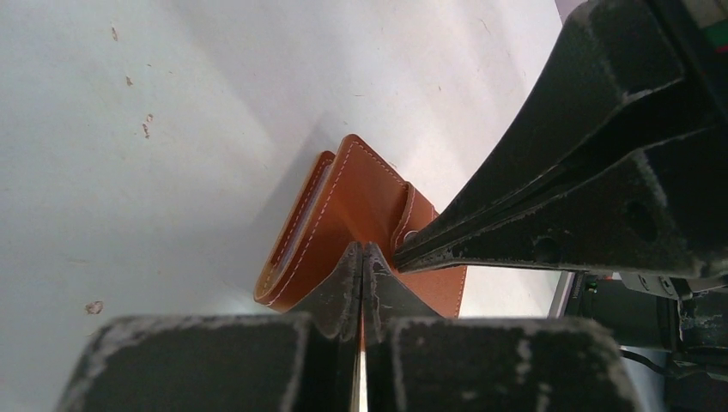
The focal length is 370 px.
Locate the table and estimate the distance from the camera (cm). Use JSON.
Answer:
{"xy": [129, 171], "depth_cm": 11.6}

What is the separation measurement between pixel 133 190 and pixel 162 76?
41 mm

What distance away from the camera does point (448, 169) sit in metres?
0.24

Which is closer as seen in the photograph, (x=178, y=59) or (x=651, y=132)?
(x=651, y=132)

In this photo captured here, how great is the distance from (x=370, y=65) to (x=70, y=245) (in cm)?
15.5

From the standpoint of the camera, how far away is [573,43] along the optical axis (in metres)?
0.07

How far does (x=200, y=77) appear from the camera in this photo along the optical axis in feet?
0.44

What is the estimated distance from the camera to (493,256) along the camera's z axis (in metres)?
0.11

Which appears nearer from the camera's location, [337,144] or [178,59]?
[178,59]

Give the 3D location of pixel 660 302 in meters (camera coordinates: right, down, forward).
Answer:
(0.256, 0.083, 0.317)

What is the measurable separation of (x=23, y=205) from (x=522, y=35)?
385mm

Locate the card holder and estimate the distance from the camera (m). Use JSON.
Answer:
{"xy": [365, 193], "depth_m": 0.160}

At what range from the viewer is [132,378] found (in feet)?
0.10

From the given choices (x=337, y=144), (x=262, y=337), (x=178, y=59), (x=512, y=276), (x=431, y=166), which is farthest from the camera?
(x=512, y=276)

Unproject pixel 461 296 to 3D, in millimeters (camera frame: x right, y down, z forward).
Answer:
(51, 47, 196)

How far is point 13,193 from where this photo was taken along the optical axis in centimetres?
9.7

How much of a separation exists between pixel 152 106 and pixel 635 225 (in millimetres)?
138

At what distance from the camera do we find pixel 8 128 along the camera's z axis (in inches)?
3.85

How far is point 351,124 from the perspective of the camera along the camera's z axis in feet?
0.61
